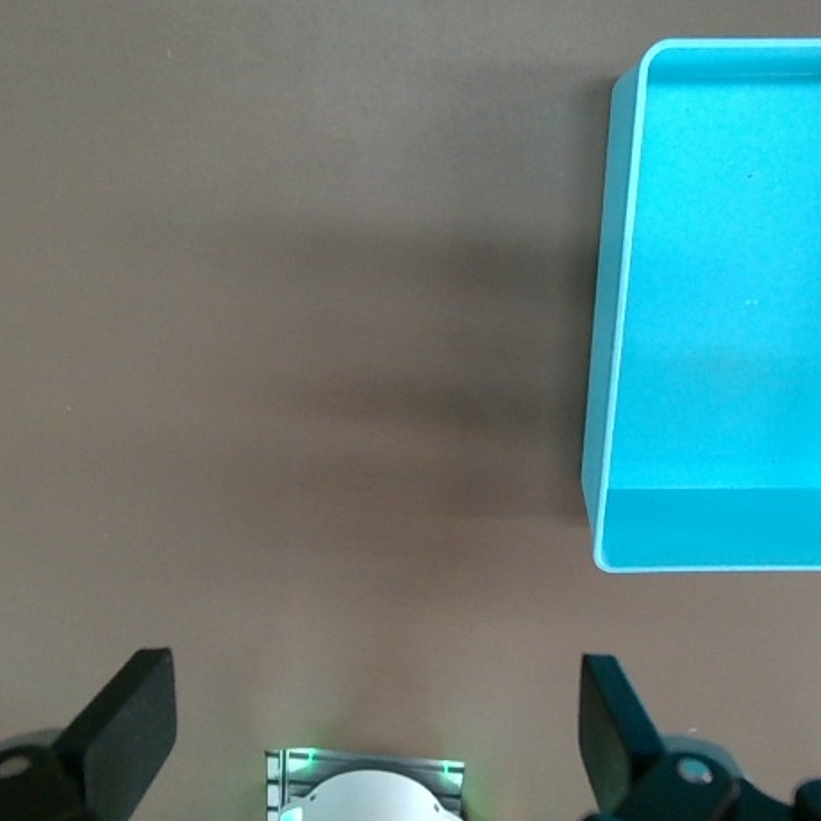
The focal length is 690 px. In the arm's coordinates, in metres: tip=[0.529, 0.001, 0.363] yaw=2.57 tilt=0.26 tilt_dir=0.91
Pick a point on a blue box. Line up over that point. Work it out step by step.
Blue box: at (782, 293)
Where the gripper would land: (419, 320)
Error right in the image ≈ 0.259 m
Error up in the image ≈ 0.018 m
Image right, in the arm's axes = (cos(yaw), sin(yaw)) = (cos(2.57), sin(2.57)) = (-0.841, 0.541)
Image up, in the arm's axes = (-sin(yaw), cos(yaw)) = (-0.541, -0.841)
Move = error right · image right + error up · image up = 0.259 · (-0.841, 0.541) + 0.018 · (-0.541, -0.841) = (-0.228, 0.125) m
Goal = tip + move = (0.529, 0.001) + (-0.228, 0.125) = (0.301, 0.126) m
Length of the move = √((-0.228)² + 0.125²) = 0.260 m
Lined up before the move (within 0.02 m)? 0.260 ≥ 0.02, so no
